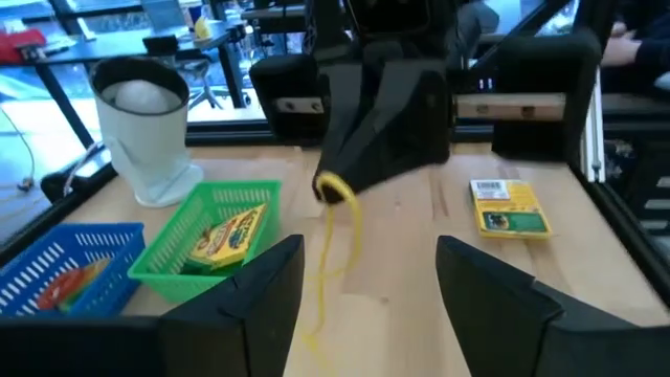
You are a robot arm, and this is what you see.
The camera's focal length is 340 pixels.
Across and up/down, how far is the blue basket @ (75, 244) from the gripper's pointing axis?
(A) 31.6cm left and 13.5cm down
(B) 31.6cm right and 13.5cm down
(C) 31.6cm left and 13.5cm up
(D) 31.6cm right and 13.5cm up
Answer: A
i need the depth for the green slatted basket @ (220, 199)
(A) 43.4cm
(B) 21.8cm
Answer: A
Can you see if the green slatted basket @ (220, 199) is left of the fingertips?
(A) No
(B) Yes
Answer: B
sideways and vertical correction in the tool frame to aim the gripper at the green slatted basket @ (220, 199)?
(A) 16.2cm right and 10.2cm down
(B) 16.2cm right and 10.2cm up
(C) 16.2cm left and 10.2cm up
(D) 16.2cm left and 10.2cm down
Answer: D
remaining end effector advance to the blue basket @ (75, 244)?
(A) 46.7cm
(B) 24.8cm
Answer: B
